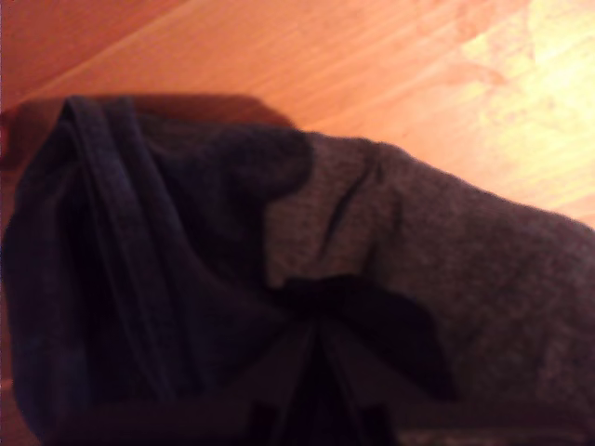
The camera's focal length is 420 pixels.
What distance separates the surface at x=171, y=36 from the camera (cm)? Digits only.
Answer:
12.4
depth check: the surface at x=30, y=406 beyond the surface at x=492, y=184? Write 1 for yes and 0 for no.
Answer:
1
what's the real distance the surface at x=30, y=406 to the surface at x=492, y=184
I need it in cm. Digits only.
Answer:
16.8
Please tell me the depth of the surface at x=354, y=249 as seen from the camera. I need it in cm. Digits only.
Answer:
13.0
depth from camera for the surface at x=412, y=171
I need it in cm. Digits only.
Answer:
13.4
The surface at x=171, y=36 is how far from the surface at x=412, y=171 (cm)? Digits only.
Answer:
8.3
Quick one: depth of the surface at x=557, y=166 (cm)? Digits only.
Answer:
11.9
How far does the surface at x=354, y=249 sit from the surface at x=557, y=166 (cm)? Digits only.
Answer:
6.1
